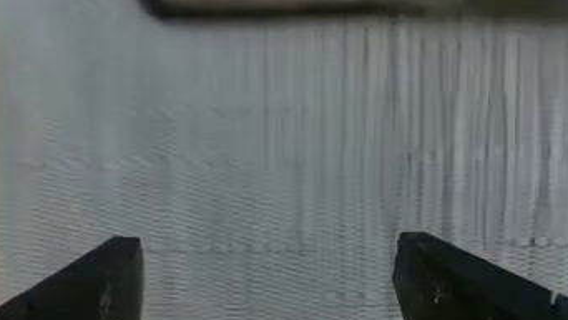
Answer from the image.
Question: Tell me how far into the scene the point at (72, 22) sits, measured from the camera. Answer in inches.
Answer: The point at (72, 22) appears at a camera distance of 4.5 in.

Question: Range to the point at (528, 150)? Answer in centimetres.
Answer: In this image, the depth of the point at (528, 150) is roughly 12.0 cm.

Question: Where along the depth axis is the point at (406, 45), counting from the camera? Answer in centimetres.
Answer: The estimated depth of the point at (406, 45) from the camera is 11.7 cm.

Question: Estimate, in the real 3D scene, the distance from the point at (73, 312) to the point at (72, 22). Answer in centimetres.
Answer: A string stretched from the point at (73, 312) to the point at (72, 22) would measure 7.2 cm.

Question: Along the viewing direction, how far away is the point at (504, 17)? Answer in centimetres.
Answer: In camera coordinates, the point at (504, 17) has a depth of 11.5 cm.

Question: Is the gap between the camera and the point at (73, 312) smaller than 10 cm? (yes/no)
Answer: Yes

